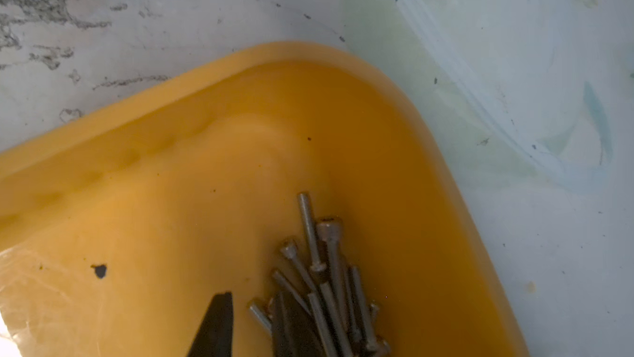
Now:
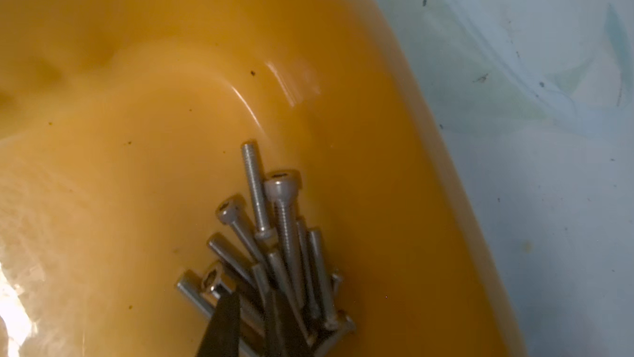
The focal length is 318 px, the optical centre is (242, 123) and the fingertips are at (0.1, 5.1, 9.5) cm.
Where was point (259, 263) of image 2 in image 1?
[313, 292]
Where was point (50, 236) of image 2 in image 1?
[154, 265]
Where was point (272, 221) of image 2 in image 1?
[323, 257]
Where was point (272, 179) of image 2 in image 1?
[322, 223]
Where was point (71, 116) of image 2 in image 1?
[173, 170]
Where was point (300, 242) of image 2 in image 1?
[344, 276]
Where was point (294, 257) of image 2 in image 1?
[340, 288]
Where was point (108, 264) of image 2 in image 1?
[194, 290]
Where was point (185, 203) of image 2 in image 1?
[254, 240]
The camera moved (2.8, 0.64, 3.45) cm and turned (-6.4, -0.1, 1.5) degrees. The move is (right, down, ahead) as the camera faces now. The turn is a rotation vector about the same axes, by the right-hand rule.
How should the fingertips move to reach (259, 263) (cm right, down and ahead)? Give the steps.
Match in image 1: (313, 292)
Lens distortion: small
Corrected for the turn = (313, 292) rotated by (6.4, 0.1, -1.5) degrees = (314, 247)
Parallax in x = 314 - 259 = 55 px
Pixels from centre = 314 - 242 = 72 px
Depth = (focal length × move right - pixels from centre × move ahead) / parallax = (318 × 2.8 - 72 × 3.45) / 55 = (890.4 - 248.4) / 55 = 642 / 55 = 11.7 cm
Right of the camera ≈ 0.6 cm
Down from the camera ≈ 4.8 cm
Offset = (right, down, depth) - fingertips = (0.6, 4.8, 11.7) - (0.1, 5.1, 9.5) = (0.5, -0.3, 2.2) cm
Is that point where the fingertips would close? no
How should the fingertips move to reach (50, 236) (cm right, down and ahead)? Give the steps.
Match in image 1: (154, 265)
Lens distortion: small
Corrected for the turn = (154, 265) rotated by (6.4, 0.1, -1.5) degrees = (161, 226)
Parallax in x = 161 - 50 = 111 px
Pixels from centre = 161 - 242 = -81 px
Depth = (focal length × move right - pixels from centre × move ahead) / parallax = (318 × 2.8 - (-81) × 3.45) / 111 = (890.4 - (-279.45)) / 111 = 1169.85 / 111 = 10.5 cm
Right of the camera ≈ -6.4 cm
Down from the camera ≈ 3.5 cm
Offset = (right, down, depth) - fingertips = (-6.4, 3.5, 10.5) - (0.1, 5.1, 9.5) = (-6.5, -1.6, 1.0) cm
Is that point where the fingertips would close? no
